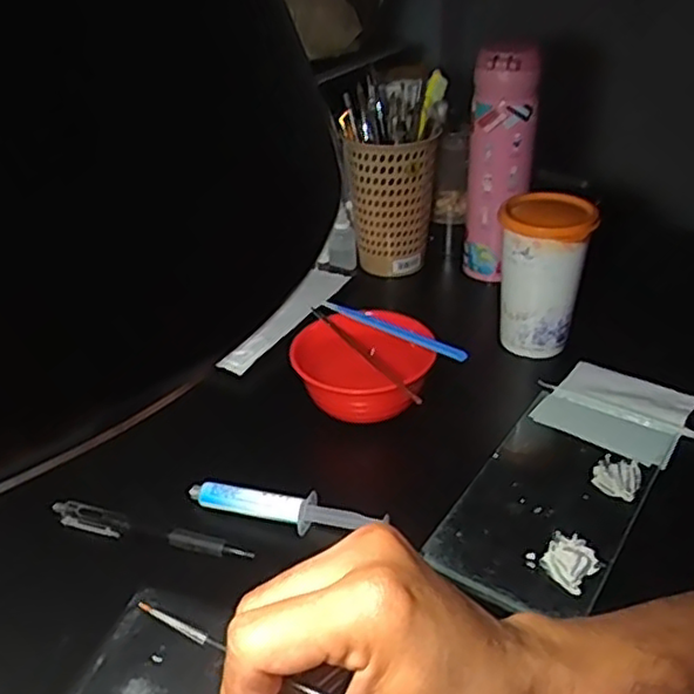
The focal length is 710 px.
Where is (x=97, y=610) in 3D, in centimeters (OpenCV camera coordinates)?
(-14.6, 15.4, 41.8)

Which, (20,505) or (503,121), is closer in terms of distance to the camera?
(20,505)

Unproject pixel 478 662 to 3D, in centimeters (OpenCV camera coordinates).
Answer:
(4.5, 10.7, 24.2)

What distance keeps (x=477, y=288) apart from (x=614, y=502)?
1.096 feet

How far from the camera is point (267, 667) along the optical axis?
8.92 inches

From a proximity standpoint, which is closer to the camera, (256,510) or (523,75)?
(256,510)

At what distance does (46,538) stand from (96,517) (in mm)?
35

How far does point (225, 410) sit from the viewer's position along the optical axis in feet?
2.002

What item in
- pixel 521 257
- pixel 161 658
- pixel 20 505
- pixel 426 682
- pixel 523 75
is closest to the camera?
pixel 426 682

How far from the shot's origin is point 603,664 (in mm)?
270

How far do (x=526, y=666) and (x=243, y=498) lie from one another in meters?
0.255

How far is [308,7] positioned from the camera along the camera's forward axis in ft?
2.437

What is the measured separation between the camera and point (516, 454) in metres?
0.506

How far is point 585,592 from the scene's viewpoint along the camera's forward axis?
40.9 cm

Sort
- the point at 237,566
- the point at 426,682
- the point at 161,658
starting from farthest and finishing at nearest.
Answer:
the point at 237,566 > the point at 161,658 > the point at 426,682

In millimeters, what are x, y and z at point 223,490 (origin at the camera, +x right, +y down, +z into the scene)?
(-83, 96, 479)

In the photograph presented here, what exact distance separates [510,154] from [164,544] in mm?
455

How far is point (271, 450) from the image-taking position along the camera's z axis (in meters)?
0.608

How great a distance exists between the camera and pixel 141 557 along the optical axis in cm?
44.5

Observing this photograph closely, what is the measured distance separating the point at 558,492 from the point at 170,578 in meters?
0.254

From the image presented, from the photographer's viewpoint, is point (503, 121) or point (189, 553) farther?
point (503, 121)

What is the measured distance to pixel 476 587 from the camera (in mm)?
418

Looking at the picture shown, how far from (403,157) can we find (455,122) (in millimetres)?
82
